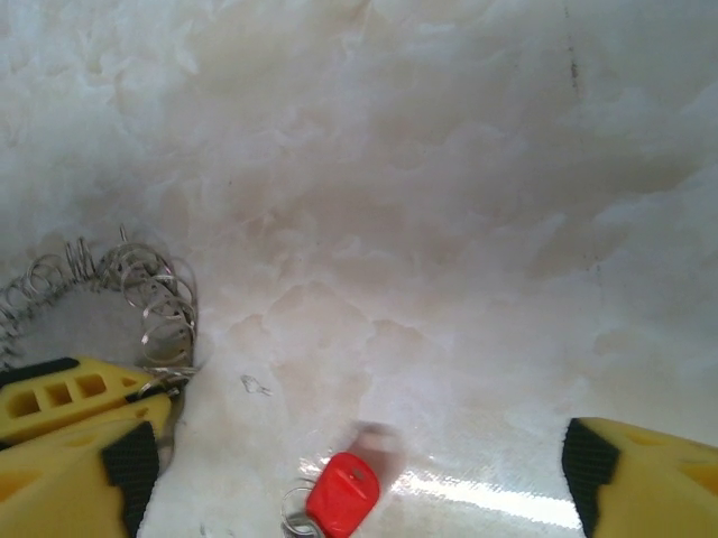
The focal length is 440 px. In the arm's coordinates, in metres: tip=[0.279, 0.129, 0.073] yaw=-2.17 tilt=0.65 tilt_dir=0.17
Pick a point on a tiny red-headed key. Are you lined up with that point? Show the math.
Tiny red-headed key: at (339, 495)
Spot straight below the gripper: (449, 376)
Error right in the picture ~ -0.039 m
Error up in the picture ~ -0.046 m
Picture right, in the arm's axes = (cos(yaw), sin(yaw)) = (cos(-2.17), sin(-2.17)) = (-0.564, -0.826)
Picture up, in the arm's axes = (-sin(yaw), cos(yaw)) = (0.826, -0.564)
Move = error right * picture right + error up * picture up = -0.039 * (-0.564, -0.826) + (-0.046) * (0.826, -0.564) = (-0.016, 0.058) m
New position = tip + move = (0.279, 0.129) + (-0.016, 0.058) = (0.263, 0.187) m
Distance to move = sqrt((-0.016)**2 + 0.058**2) = 0.060 m
Lined up (within 0.02 m)? 0.060 >= 0.02, so no
